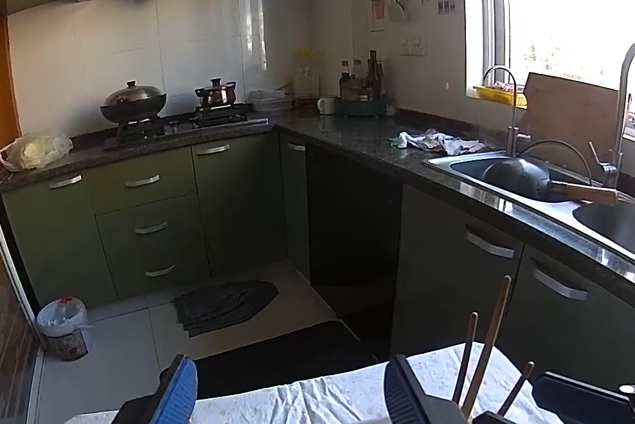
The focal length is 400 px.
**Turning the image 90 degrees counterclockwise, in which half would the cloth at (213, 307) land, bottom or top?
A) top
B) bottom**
B

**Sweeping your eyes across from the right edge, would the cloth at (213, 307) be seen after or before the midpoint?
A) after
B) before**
A

